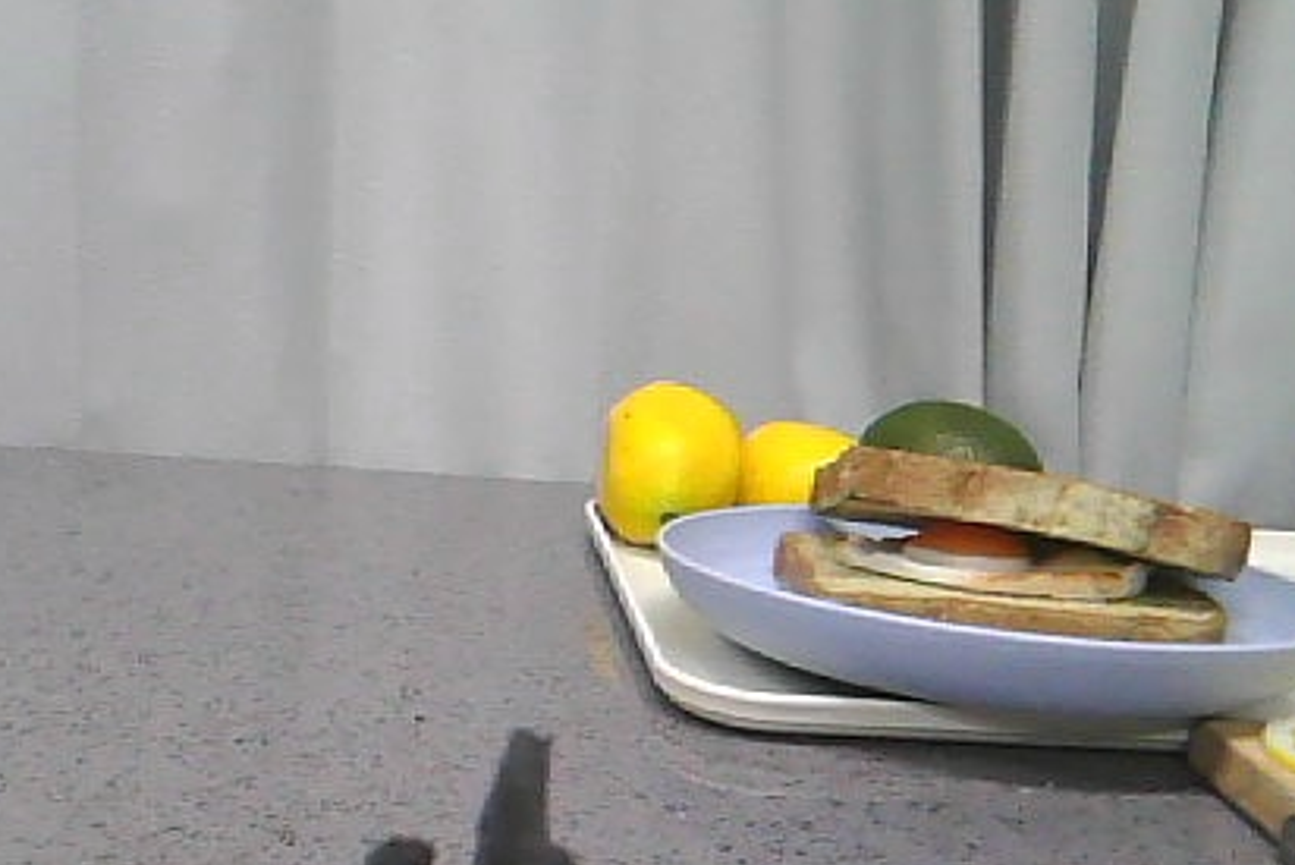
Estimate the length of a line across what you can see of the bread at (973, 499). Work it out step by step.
True size ≈ 14.0 cm
Edge pixels: (814, 474), (1249, 543)
Size in the image = √((1249 − 814)² + (543 − 474)²) = 440 px
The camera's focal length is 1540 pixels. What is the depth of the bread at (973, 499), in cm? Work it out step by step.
Depth = focal length × true size / size in the image = 1540 × 14.0 / 440 = 49.0 cm
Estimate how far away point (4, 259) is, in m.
0.738
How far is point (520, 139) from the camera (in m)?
0.740
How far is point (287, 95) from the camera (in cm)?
72.7
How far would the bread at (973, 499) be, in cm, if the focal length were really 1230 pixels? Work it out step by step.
Depth = focal length × true size / size in the image = 1230 × 14.0 / 440 = 39.1 cm
